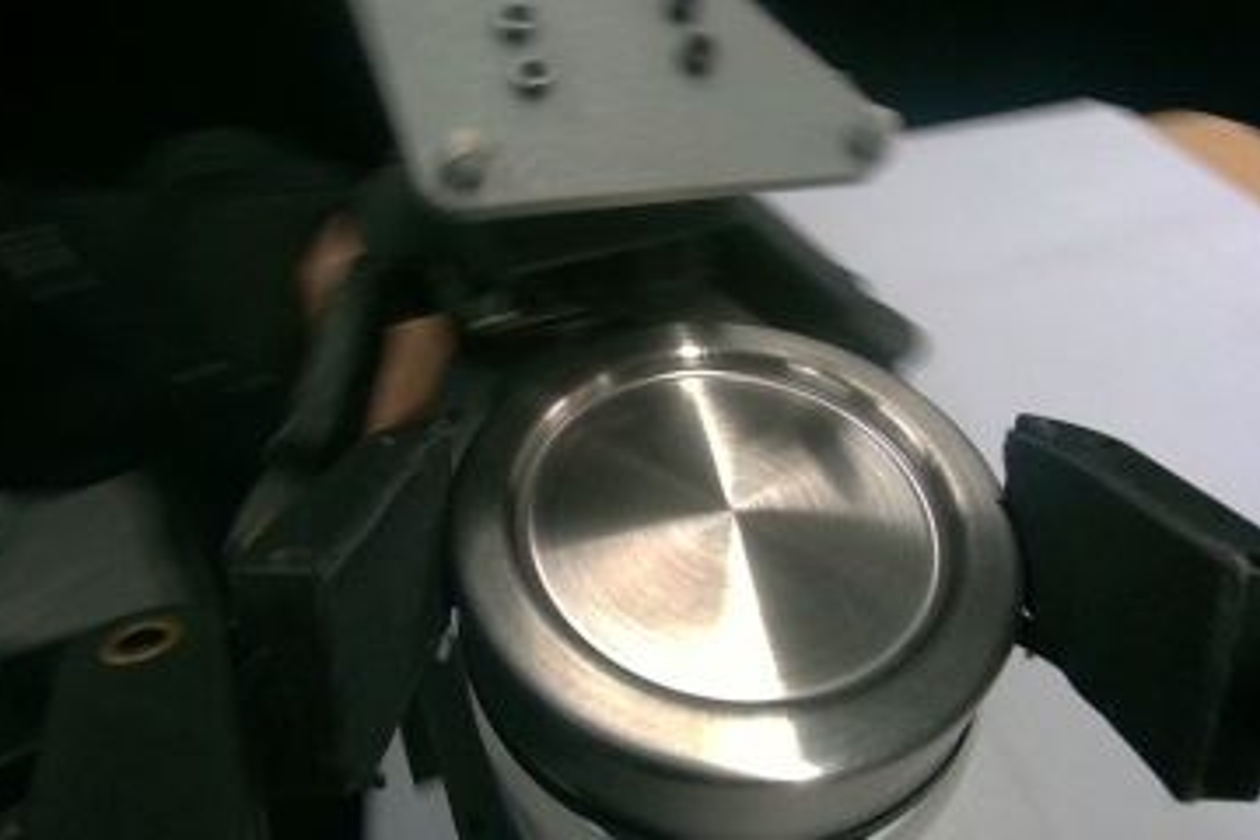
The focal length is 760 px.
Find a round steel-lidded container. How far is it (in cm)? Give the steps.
Location: (740, 596)
Endpoints: (460, 582), (1016, 582)
Size in the image = 1016 − 460 = 556 px
True size ≈ 6.0 cm
Depth = focal length × true size ÷ size in the image = 760 × 6.0 ÷ 556 = 8.2 cm
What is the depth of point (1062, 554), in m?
0.083
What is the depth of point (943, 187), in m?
0.481
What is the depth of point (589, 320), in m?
0.135
